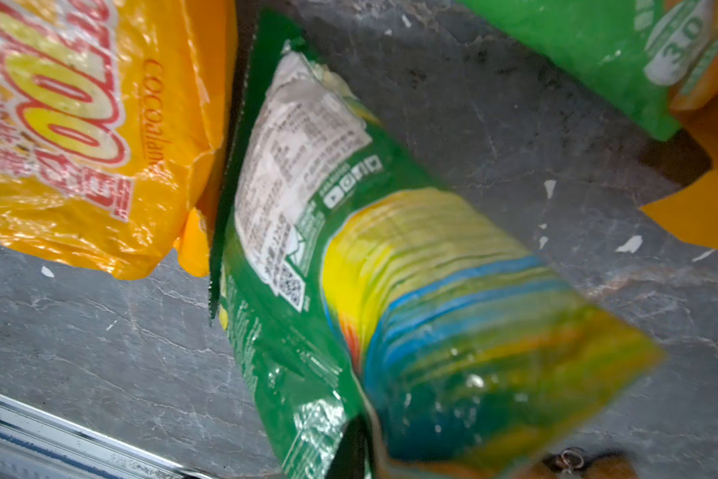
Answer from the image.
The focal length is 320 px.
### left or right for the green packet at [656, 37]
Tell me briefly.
Right.

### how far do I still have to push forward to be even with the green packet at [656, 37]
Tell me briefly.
About 0.042 m, forward only.

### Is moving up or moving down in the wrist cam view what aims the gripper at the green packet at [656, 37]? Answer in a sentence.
Camera frame says up.

